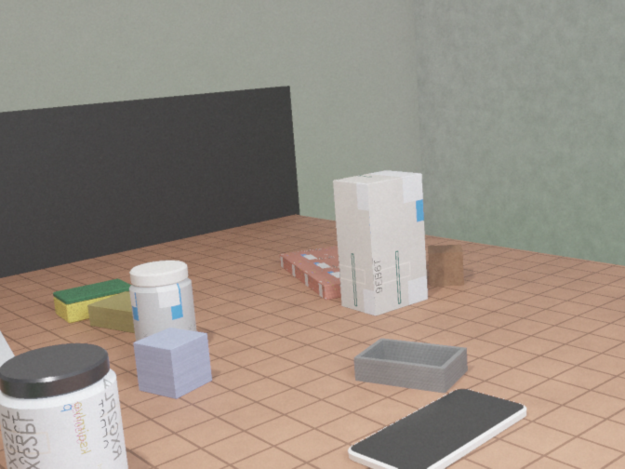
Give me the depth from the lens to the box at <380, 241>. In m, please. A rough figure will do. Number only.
1.02
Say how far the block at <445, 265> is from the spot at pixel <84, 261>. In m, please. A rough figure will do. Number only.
0.66
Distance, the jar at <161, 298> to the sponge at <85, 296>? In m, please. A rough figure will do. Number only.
0.25
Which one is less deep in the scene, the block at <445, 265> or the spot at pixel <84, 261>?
block at <445, 265>
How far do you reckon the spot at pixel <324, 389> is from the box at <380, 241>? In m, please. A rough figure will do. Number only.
0.26
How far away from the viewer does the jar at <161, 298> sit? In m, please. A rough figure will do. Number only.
0.90
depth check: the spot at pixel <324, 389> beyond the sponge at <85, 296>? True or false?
False.
